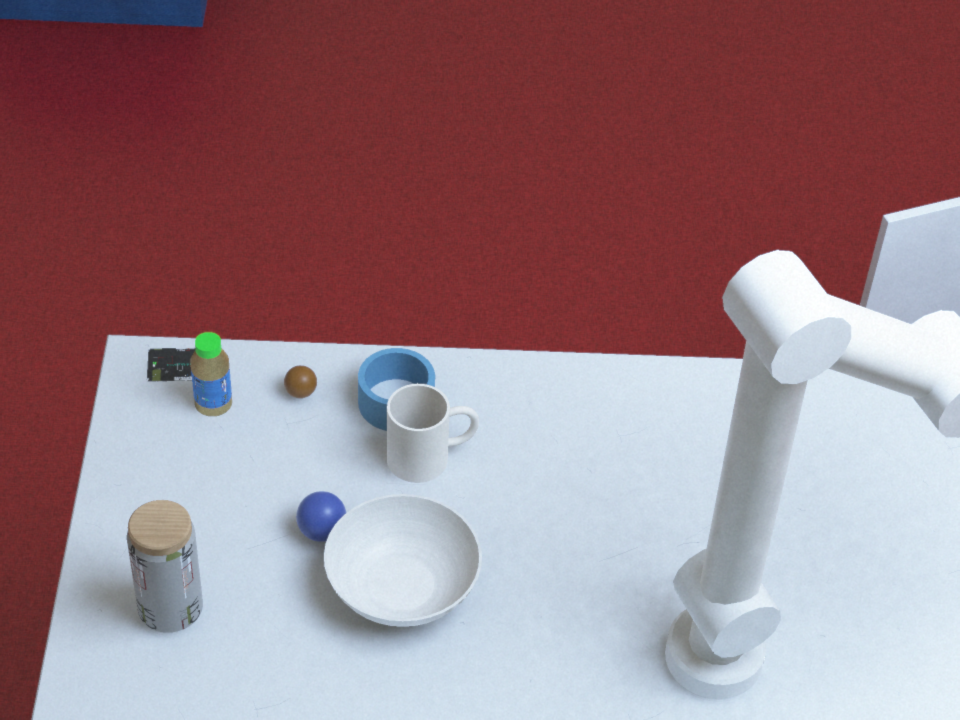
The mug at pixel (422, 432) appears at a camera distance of 2.19 m.
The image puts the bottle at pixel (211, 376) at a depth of 2.26 m.
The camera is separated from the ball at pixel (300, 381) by 2.31 m.
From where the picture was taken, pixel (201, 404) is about 2.30 m away.
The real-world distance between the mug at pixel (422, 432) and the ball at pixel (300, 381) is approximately 0.20 m.
